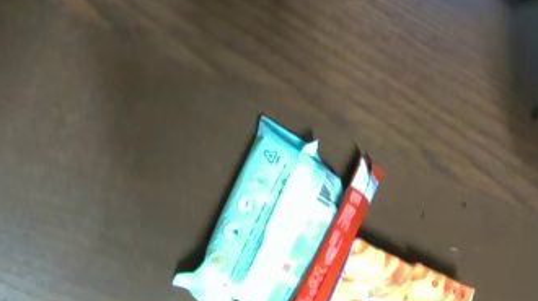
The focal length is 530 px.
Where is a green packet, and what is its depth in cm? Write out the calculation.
Location: (282, 204)
Endpoints: (224, 207), (313, 255)
Size in the image = √((313 - 224)² + (255 - 207)²) = 101 px
True size ≈ 6.5 cm
Depth = focal length · true size / size in the image = 530 · 6.5 / 101 = 34.1 cm
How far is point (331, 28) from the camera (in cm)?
39.1
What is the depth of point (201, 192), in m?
0.35
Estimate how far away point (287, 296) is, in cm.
33.0
